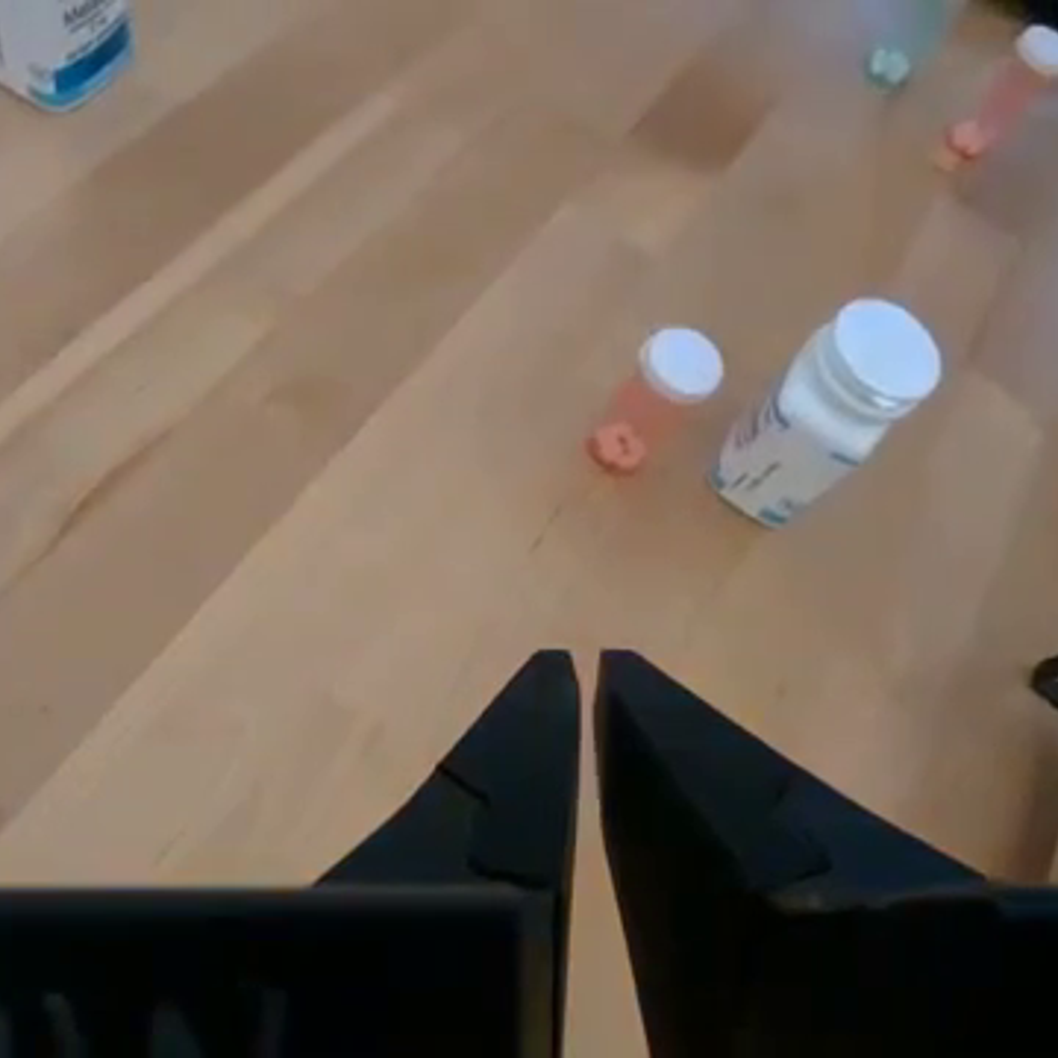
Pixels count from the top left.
**Question:** Tell me how long the white bottle at x=865, y=371 is, end to end. A rough figure will do.
**Answer:** 9 centimeters

**Question:** How far is the orange bottle at x=674, y=380 located from the white bottle at x=865, y=371? A rough figure will do.
**Answer:** 6 centimeters

**Question:** Estimate the white bottle at x=865, y=371's real width, not how big it looks in the image. A rough figure will do.
**Answer:** 4 centimeters

